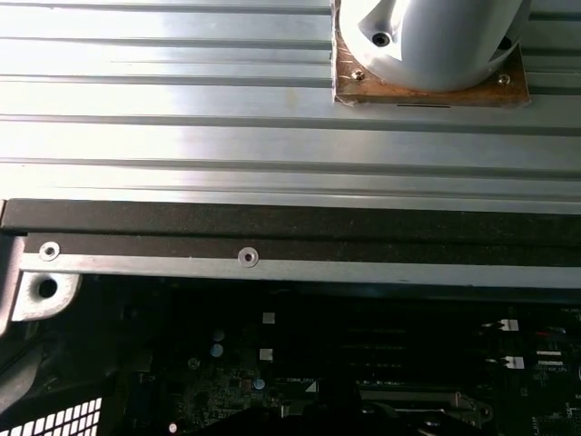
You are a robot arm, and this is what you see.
what is distance of the surface at [510, 39] to the camera
Use metres. Round it. Roughly 0.28 meters.
Given 0.43 meters, is the surface at [154, 361] nearer the camera than that? Yes.
Report the depth difference of the surface at [112, 125] with respect to the surface at [407, 275]. Use metres. Round it. Roughly 0.21 meters.
Measure how far the surface at [80, 112] and the surface at [102, 187] are from each other. Use metres. Round it. Roughly 0.07 meters.
How far away from the viewer does the surface at [80, 112] sit? Use metres. Round it. Roughly 0.30 meters.
Estimate the distance from the camera to the surface at [102, 187]. Use metres. Round it. Roughly 0.28 meters.
